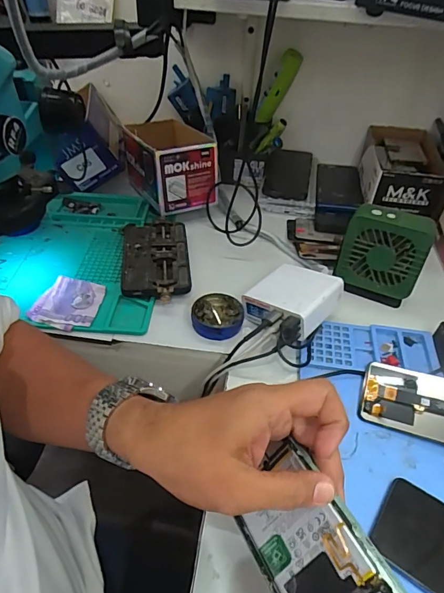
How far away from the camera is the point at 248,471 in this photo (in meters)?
0.240

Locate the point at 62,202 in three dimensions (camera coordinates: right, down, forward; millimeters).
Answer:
(-256, -150, 672)

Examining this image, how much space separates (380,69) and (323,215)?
0.726 feet

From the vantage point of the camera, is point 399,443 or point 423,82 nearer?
point 399,443

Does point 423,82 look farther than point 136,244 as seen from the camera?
Yes

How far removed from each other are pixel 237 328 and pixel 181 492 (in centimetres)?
24.8

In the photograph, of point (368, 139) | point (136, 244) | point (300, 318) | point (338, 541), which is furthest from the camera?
point (368, 139)

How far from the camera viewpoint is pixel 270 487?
0.785 ft

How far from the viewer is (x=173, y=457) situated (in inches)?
9.55

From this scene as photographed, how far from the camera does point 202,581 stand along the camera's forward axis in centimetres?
30.5

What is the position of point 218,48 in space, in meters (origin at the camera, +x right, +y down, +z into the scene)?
(-0.007, -0.409, 0.711)

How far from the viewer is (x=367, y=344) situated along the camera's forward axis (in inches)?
18.55

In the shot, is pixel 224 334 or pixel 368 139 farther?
pixel 368 139

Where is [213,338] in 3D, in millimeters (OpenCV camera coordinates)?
(-10, 49, 477)

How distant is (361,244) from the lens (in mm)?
503

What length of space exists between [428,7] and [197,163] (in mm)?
308

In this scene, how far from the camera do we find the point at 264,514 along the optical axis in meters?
0.282

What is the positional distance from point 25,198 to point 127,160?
27.2 centimetres

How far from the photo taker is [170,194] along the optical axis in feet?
1.968

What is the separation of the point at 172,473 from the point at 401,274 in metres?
0.379

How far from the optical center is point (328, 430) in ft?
0.822

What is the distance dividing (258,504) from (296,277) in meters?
0.305

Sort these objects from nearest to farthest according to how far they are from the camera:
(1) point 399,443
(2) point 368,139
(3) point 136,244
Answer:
(1) point 399,443 → (3) point 136,244 → (2) point 368,139
